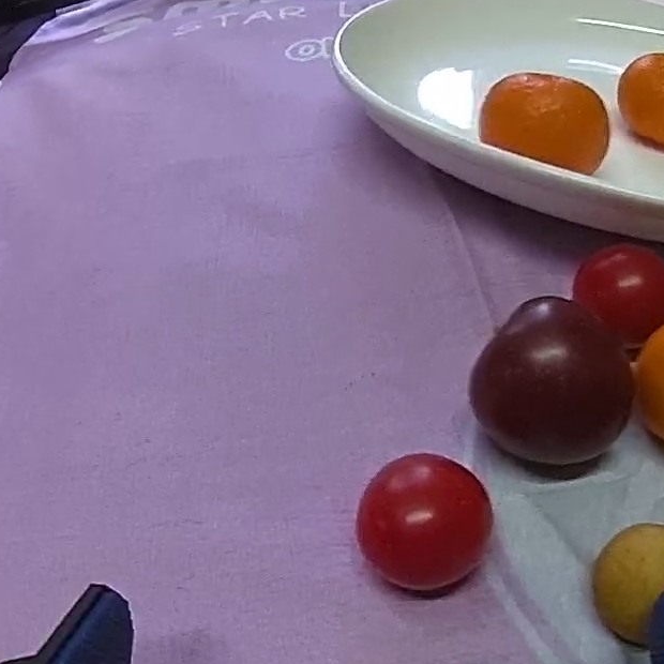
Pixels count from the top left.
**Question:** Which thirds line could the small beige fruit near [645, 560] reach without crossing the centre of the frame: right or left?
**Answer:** Right

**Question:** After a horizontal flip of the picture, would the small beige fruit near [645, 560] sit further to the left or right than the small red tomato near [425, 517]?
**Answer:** Left

